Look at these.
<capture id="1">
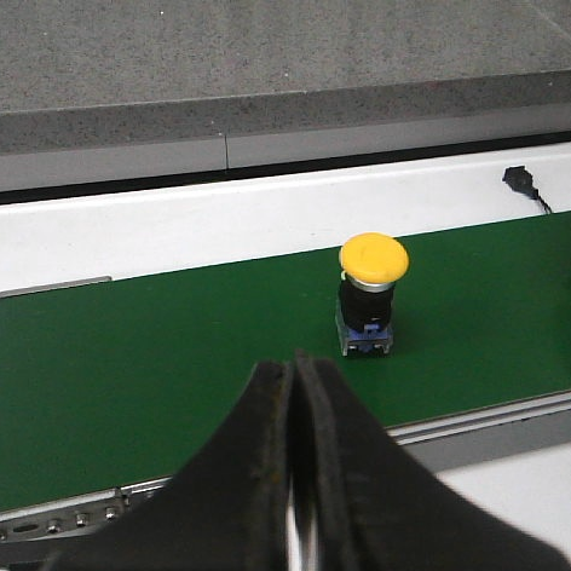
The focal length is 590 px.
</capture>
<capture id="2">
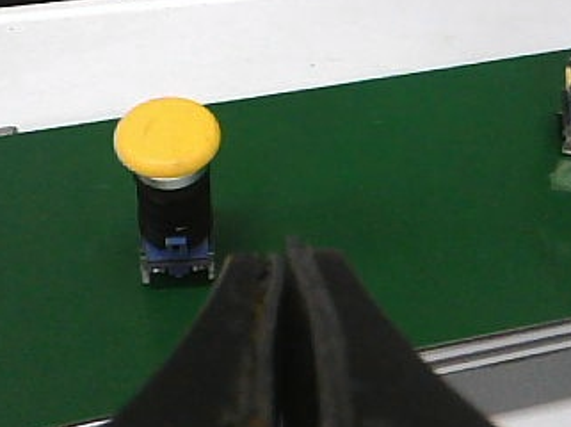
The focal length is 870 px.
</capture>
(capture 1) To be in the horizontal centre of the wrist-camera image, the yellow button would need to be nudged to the left.
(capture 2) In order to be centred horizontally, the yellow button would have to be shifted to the right.
